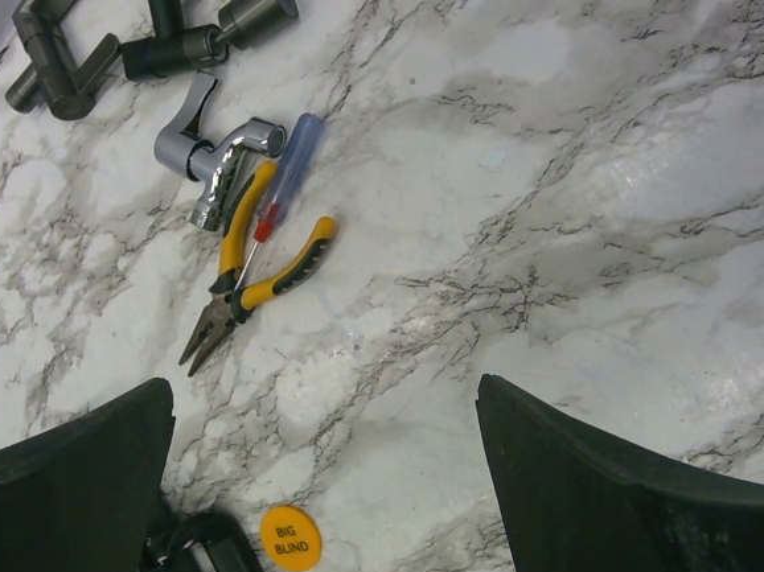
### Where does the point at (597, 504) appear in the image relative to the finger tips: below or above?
below

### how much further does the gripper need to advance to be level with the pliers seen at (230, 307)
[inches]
5.9

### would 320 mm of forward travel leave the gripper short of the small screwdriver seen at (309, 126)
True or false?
false

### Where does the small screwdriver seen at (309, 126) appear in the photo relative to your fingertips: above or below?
above

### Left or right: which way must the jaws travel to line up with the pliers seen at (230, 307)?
left

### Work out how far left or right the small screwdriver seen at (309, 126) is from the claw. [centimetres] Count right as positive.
-1.4

